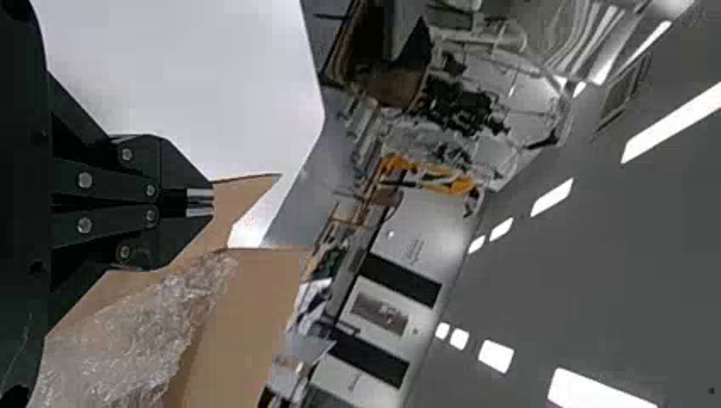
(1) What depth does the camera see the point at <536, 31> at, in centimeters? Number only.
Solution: 413
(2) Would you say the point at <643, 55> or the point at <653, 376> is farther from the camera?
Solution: point at <643, 55>
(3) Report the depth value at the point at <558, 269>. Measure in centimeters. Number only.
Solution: 424
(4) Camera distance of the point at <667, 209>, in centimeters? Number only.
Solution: 279
